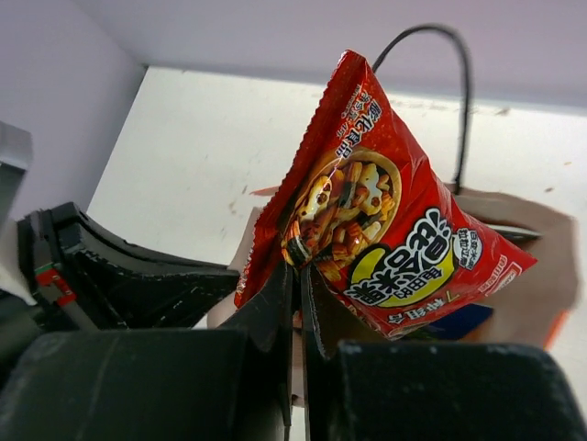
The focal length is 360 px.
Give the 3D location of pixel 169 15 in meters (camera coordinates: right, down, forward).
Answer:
(-0.209, -0.334, 0.566)

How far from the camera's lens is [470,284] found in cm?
15.6

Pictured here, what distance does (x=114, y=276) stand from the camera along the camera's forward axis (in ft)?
0.612

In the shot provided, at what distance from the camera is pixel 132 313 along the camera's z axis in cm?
20.8

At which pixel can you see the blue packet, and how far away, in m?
(459, 322), 0.313 m

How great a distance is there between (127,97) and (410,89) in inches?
22.20

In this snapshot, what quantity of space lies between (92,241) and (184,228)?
16.64 inches

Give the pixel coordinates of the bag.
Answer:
[537,277]

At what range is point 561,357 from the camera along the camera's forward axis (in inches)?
15.86

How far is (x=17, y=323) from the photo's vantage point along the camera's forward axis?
159 mm

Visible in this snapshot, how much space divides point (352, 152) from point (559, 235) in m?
0.202

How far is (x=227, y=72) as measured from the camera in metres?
0.674

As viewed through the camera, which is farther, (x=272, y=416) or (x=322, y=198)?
(x=322, y=198)

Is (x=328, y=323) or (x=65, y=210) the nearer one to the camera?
(x=328, y=323)

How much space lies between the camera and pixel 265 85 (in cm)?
62.4

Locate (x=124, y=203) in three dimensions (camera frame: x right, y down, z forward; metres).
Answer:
(-0.321, -0.041, 0.652)

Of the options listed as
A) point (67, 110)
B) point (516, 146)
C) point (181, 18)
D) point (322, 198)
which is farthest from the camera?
point (67, 110)

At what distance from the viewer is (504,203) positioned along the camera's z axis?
0.776 feet

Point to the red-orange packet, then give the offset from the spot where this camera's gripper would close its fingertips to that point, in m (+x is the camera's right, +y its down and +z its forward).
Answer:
(385,216), offset (0.033, -0.022, -0.016)

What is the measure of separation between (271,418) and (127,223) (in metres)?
0.651
